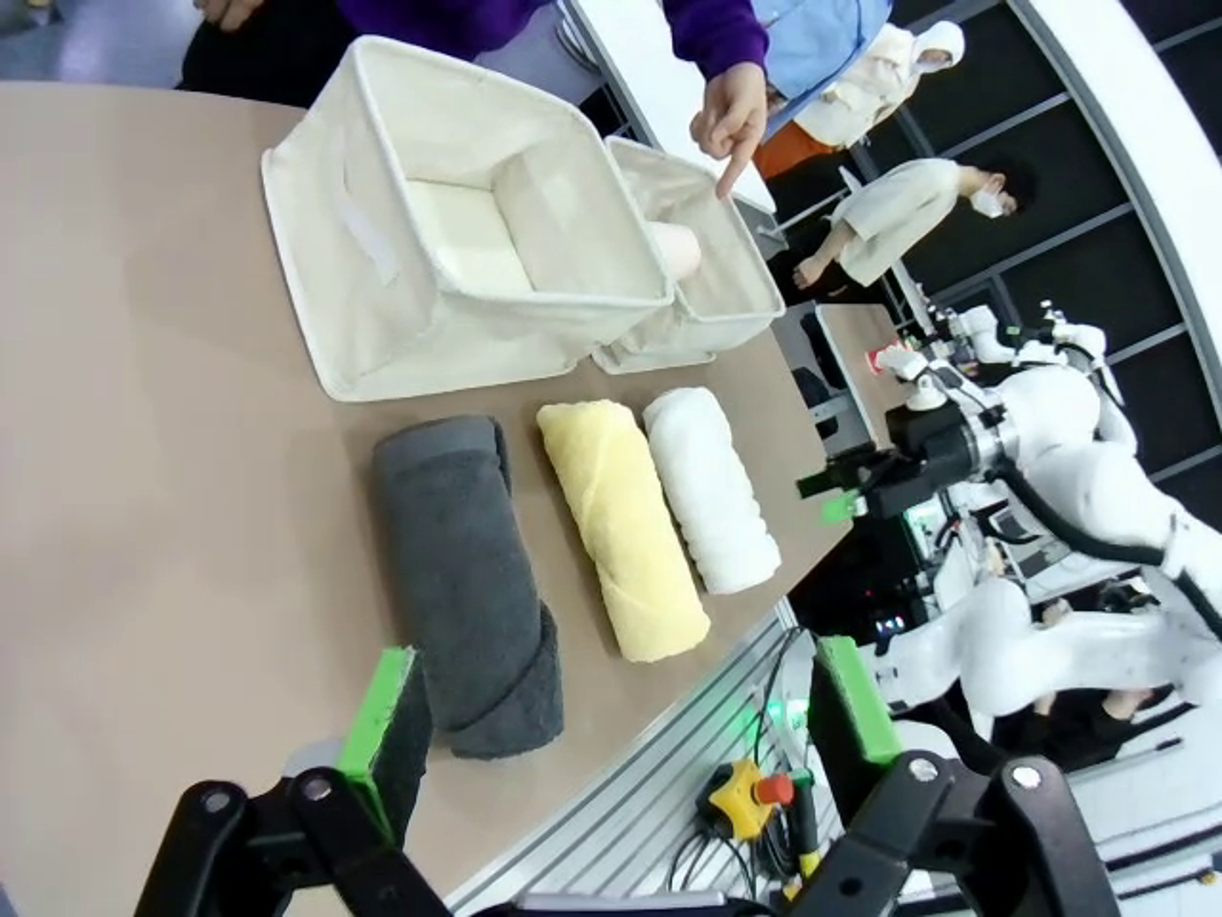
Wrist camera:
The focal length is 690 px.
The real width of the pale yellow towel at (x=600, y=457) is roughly 0.073 m.
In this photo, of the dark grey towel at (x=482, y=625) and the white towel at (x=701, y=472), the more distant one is the white towel.
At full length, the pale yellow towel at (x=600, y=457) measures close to 0.212 m.
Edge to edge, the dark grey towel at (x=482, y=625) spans 0.085 m.
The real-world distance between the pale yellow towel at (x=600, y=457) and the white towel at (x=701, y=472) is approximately 0.153 m.
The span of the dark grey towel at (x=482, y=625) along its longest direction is 0.200 m.
